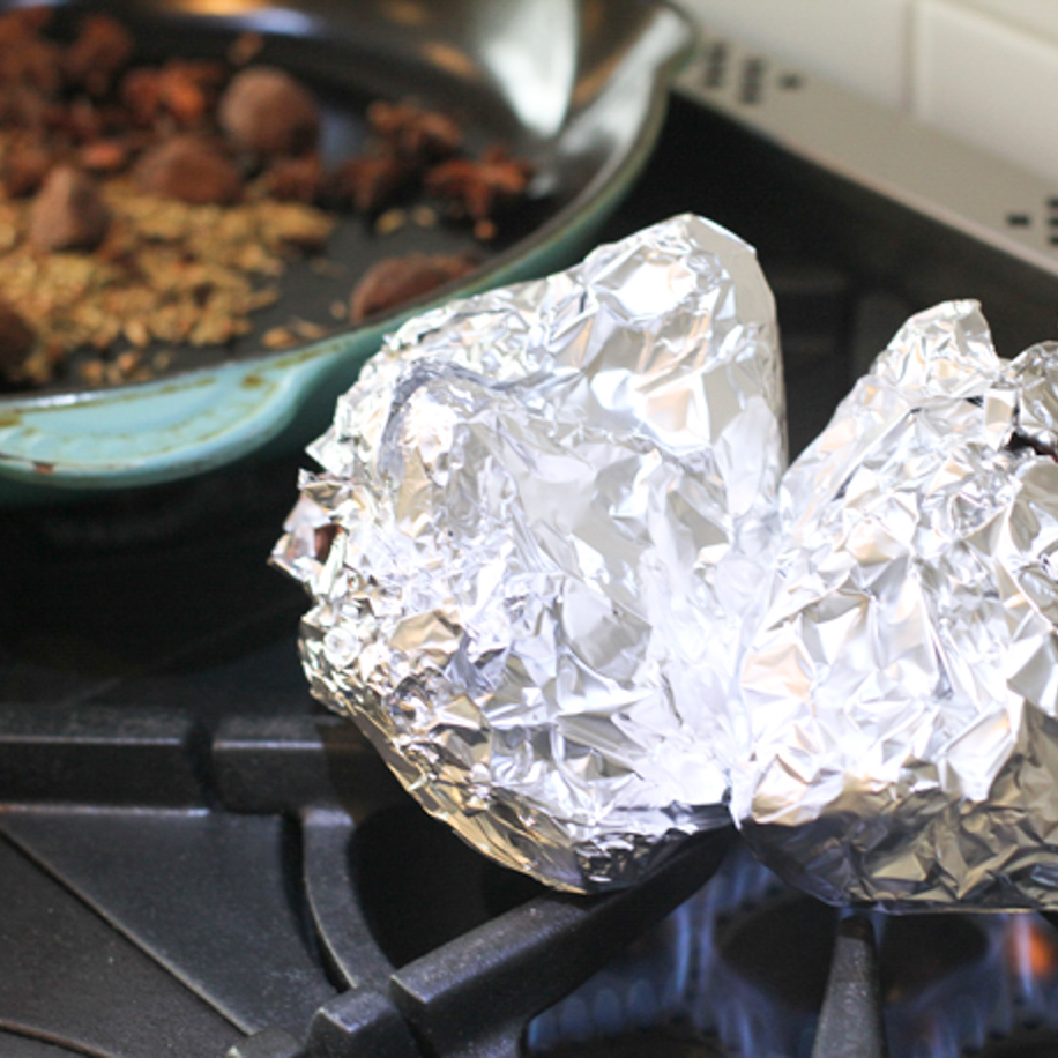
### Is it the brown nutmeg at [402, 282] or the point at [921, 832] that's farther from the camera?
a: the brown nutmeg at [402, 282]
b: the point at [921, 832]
a

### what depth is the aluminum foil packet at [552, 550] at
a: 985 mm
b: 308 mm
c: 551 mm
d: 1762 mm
b

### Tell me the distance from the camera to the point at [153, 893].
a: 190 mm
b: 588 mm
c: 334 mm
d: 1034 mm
c

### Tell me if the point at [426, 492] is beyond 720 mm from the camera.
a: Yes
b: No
b

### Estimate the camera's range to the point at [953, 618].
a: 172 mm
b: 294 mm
b

